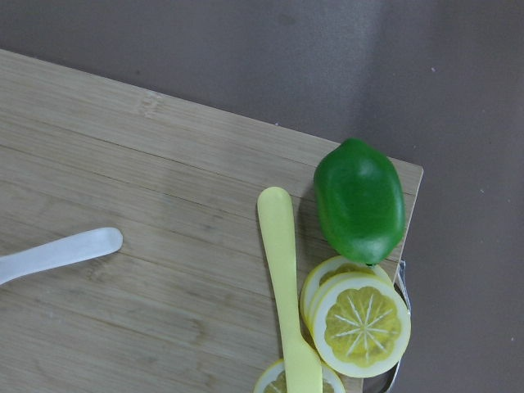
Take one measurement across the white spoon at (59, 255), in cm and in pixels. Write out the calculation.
Physical size ≈ 1.6 cm
Edges: (55, 240), (63, 265)
Size in pixels = sqrt((63 - 55)^2 + (265 - 240)^2) = 26 px
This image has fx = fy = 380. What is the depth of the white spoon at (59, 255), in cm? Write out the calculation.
Distance = focal length * physical size / size in pixels = 380 * 1.6 / 26 = 23.4 cm
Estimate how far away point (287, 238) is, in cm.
23.9
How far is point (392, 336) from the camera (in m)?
0.23
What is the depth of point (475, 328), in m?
0.26
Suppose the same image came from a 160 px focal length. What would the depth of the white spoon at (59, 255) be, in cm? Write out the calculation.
Distance = focal length * physical size / size in pixels = 160 * 1.6 / 26 = 9.8 cm
